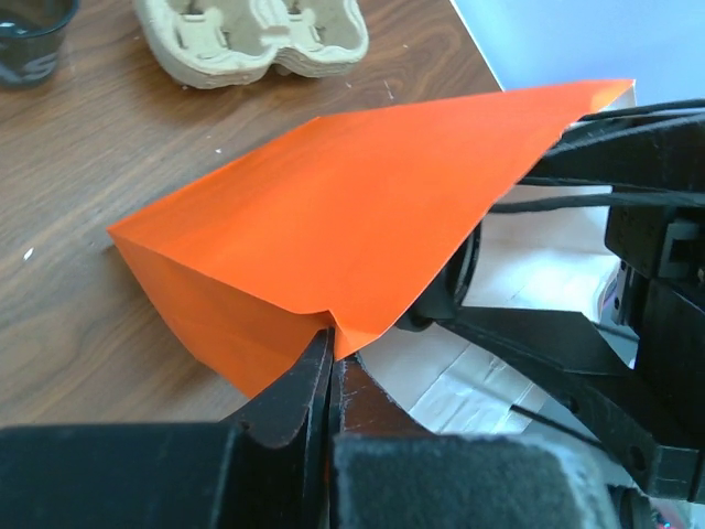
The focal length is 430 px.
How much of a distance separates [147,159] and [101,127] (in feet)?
0.133

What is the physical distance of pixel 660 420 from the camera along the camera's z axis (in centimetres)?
14.5

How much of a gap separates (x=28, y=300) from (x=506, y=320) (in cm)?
32.3

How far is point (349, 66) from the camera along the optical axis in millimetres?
441

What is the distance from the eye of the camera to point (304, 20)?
45.2 centimetres

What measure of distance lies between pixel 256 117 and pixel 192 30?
0.299 ft

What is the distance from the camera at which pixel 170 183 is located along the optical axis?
14.67 inches

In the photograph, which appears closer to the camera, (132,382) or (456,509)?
(456,509)

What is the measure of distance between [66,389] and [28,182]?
15.5 cm

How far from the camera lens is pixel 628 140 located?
0.137 meters

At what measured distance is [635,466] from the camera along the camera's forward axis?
5.77 inches

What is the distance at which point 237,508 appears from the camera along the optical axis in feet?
0.120

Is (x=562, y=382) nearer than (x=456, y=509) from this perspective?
No

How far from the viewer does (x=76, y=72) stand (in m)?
0.344

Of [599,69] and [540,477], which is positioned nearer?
[540,477]

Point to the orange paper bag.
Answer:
(353, 209)

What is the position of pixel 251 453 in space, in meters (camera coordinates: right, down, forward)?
(-0.010, 0.017, 0.040)

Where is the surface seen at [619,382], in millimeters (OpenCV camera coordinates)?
(101, 45, 165)
